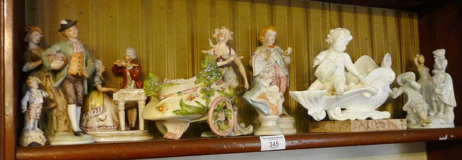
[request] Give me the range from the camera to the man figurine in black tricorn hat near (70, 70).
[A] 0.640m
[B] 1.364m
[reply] [B]
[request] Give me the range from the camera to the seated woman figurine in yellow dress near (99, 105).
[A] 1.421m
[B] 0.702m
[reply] [A]
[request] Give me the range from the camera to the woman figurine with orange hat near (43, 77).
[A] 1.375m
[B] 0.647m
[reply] [A]
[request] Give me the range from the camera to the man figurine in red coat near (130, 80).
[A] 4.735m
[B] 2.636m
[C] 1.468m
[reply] [C]
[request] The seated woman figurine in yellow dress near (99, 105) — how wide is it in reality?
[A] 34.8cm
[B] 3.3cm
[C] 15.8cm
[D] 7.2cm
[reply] [D]
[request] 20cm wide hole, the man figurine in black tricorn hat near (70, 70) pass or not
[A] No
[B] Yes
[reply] [B]
